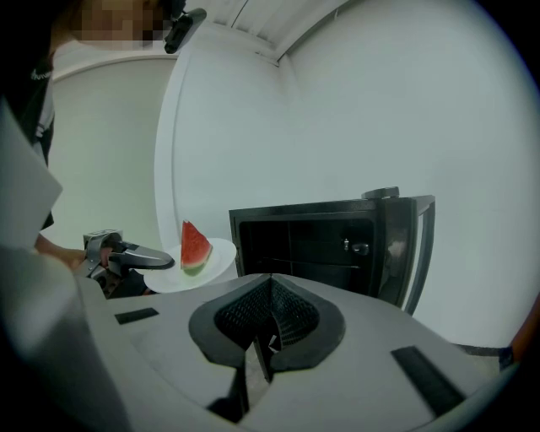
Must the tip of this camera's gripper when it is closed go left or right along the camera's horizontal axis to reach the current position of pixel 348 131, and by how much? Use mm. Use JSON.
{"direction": "right", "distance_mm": 502}

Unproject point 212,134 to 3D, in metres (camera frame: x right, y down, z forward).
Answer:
(-0.350, -0.469, 0.646)

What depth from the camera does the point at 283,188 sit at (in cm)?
92.3

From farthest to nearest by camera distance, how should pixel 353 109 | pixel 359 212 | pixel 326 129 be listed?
pixel 326 129
pixel 353 109
pixel 359 212

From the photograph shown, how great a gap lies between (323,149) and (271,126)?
43.6cm

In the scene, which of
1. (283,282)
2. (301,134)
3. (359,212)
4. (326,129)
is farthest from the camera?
(301,134)

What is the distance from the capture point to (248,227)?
0.353 m

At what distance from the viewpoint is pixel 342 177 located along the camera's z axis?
0.761 metres

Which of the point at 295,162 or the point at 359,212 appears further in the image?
the point at 295,162

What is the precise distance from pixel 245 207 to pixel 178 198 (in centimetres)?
37.9

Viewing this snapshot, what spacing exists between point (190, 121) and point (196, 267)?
81.6 centimetres

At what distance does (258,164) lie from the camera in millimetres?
816

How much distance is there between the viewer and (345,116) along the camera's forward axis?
64.3 centimetres

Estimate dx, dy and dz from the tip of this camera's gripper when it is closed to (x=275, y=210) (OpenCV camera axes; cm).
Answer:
(1.6, -5.9, 15.8)

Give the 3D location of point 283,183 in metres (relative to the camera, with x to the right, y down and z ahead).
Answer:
(0.089, -0.222, 0.924)

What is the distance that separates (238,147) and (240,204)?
36.6 centimetres

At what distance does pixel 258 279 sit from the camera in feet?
0.307

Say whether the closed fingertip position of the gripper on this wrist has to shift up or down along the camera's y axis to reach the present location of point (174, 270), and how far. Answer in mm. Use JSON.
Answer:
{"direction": "down", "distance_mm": 39}

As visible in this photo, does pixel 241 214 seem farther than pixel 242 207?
No

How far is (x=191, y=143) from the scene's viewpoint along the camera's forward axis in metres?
0.589

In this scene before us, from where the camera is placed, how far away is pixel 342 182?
2.536ft

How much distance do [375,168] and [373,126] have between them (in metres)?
0.254

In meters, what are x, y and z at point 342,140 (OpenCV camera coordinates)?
(0.472, -0.480, 0.704)

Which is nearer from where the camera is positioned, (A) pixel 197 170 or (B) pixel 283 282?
(B) pixel 283 282

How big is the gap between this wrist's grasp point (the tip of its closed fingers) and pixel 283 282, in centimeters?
2.3

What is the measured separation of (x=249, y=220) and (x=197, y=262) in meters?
0.155

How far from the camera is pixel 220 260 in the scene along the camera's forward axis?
18.9cm
